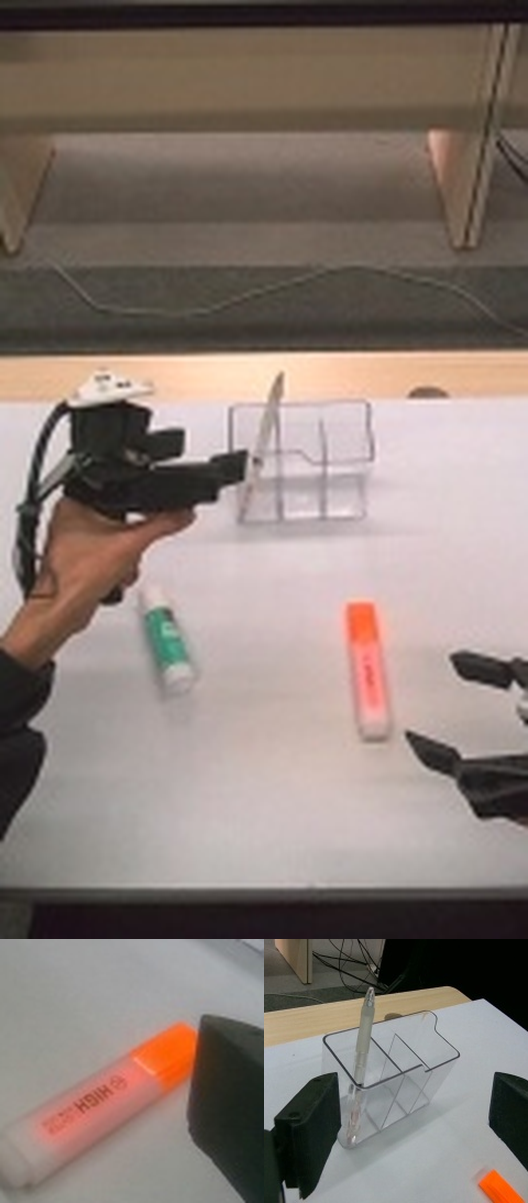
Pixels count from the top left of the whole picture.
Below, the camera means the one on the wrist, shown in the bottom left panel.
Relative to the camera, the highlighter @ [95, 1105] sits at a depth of 22 centimetres.
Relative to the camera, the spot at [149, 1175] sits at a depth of 22 centimetres.
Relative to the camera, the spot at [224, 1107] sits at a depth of 10 centimetres.
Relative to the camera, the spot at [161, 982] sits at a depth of 31 centimetres.
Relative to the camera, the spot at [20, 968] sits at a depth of 29 centimetres.
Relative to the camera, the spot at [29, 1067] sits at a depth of 24 centimetres.
